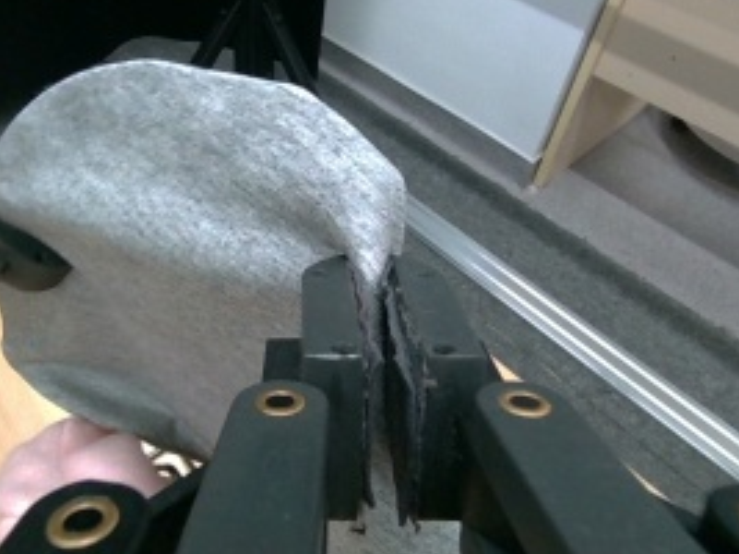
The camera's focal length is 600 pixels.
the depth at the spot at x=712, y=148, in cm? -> 160.2 cm
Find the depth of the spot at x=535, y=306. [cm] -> 126.9 cm
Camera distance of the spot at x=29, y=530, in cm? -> 5.1 cm
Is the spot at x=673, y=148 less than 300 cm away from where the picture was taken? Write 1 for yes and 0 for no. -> 1
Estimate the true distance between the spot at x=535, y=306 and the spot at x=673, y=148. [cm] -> 75.4 cm
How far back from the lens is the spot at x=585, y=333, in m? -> 1.236 m
